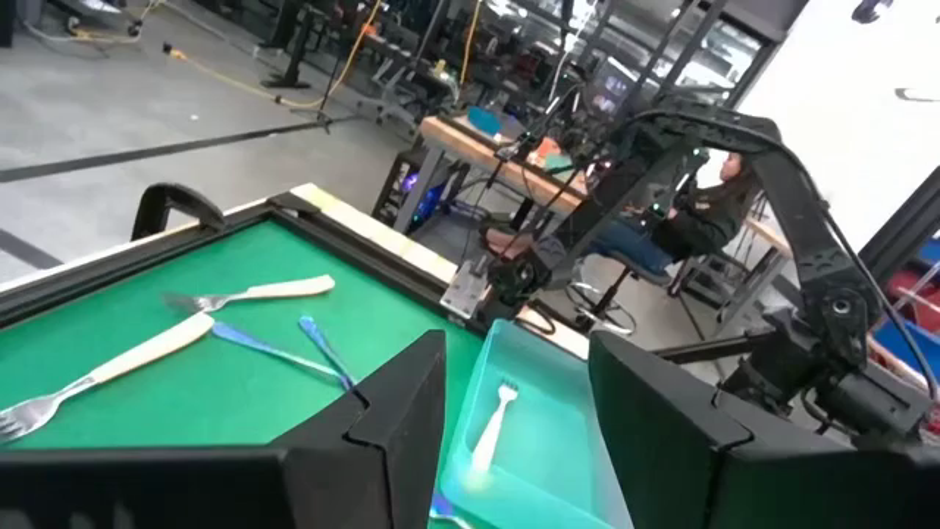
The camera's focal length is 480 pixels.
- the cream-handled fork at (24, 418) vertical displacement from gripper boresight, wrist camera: down: 5.8 inches
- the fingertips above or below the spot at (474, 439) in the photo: above
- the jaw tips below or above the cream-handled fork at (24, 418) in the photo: above
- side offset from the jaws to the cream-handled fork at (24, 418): left: 12.4 inches
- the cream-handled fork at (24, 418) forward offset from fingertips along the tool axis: 6.6 inches
